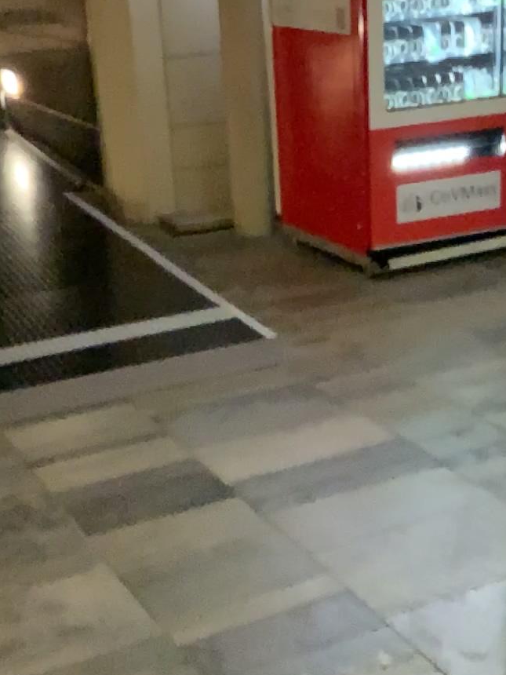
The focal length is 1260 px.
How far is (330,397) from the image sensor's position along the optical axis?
166 inches

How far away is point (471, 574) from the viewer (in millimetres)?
3039

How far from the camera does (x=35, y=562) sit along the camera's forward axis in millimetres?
3265

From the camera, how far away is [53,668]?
9.12ft

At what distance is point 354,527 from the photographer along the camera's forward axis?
332 cm

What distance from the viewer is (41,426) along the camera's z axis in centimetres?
414

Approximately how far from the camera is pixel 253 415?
162 inches

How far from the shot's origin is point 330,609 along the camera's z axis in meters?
2.94

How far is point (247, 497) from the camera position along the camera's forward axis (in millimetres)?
3541
